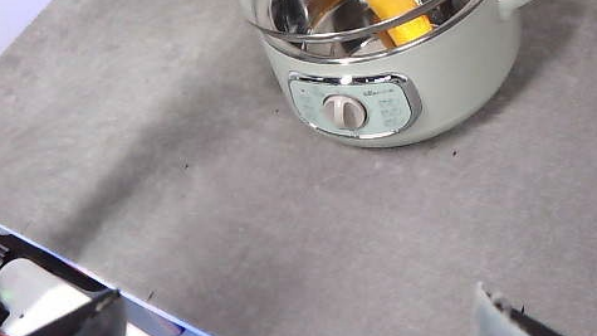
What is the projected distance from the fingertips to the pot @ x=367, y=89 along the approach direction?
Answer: 35.1 cm
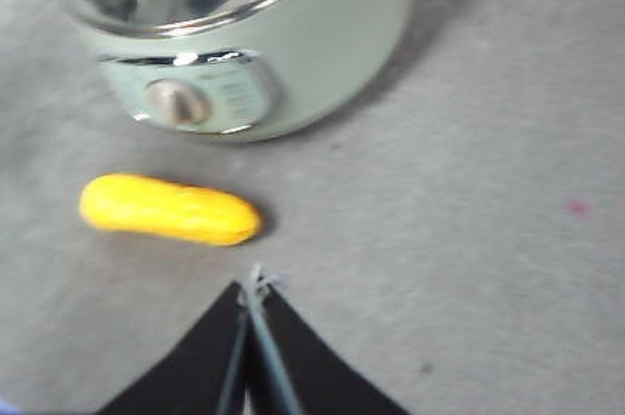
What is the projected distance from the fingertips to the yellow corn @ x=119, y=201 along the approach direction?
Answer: 29.3 cm
